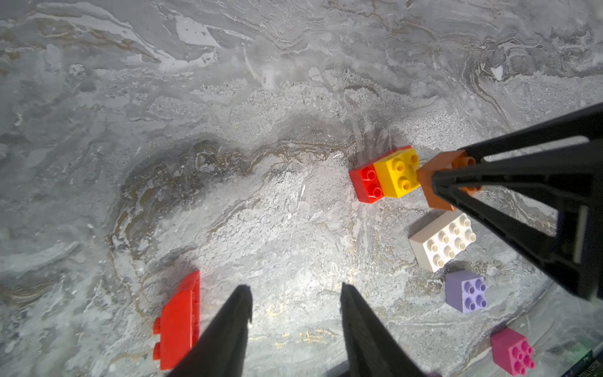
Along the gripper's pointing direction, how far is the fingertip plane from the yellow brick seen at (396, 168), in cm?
10.3cm
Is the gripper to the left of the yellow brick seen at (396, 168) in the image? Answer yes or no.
yes
